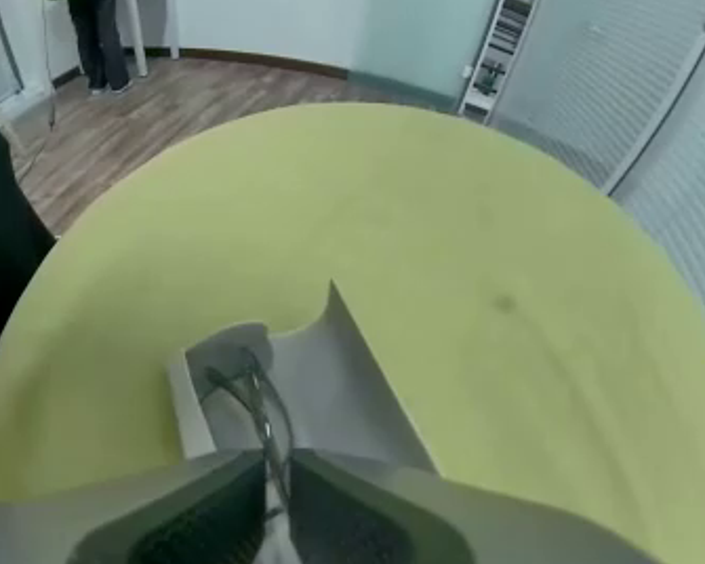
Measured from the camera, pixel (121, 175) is 1.140 m away.
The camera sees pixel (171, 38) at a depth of 1.934 m.
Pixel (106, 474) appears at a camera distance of 0.115 m.
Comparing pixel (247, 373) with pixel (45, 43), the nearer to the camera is pixel (247, 373).
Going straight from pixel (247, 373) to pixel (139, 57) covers 2.803 m.
